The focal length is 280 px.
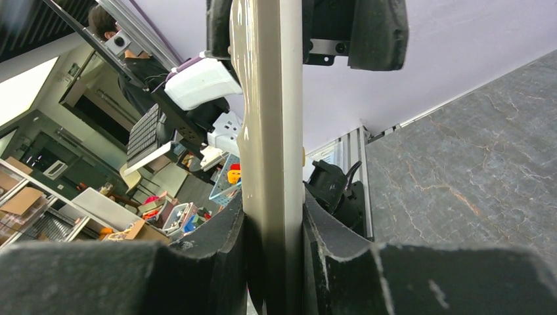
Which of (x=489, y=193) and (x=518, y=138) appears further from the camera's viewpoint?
(x=518, y=138)

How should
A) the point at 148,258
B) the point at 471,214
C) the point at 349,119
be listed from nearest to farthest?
1. the point at 148,258
2. the point at 471,214
3. the point at 349,119

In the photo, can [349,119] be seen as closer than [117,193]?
Yes

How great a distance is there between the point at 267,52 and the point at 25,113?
5382 mm

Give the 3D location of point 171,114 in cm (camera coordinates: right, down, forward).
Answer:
(-17.8, -7.4, 47.9)

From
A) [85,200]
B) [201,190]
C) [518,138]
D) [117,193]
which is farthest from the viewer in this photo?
[117,193]

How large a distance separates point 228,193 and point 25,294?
0.903 meters

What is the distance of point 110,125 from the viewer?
4.630m

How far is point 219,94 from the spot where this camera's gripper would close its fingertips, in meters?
0.278

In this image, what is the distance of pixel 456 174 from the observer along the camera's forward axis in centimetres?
48.3

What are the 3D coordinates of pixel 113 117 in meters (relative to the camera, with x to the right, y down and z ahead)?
(-2.677, -0.679, 4.631)

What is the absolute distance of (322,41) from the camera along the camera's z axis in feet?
0.593

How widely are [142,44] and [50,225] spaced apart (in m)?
3.274

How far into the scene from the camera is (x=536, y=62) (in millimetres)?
526

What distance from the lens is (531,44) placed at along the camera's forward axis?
58.5 cm

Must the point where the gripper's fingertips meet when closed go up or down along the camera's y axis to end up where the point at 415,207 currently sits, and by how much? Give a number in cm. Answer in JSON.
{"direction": "down", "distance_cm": 6.9}

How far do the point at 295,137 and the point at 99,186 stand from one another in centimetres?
530.9

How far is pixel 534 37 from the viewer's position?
0.577 meters

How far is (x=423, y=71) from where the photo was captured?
2.167ft

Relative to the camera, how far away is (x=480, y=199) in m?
0.426

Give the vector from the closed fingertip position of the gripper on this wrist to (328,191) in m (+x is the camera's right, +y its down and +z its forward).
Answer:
(0.089, 0.040, 0.337)

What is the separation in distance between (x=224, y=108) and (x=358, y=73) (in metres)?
0.367

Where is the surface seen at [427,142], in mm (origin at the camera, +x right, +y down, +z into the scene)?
(308, -32, 577)

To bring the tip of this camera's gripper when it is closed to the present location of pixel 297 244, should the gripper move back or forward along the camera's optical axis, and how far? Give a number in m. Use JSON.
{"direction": "back", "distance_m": 0.054}

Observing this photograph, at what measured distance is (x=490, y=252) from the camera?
0.109 feet

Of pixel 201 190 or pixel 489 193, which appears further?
pixel 201 190

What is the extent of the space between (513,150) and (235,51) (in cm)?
51.8
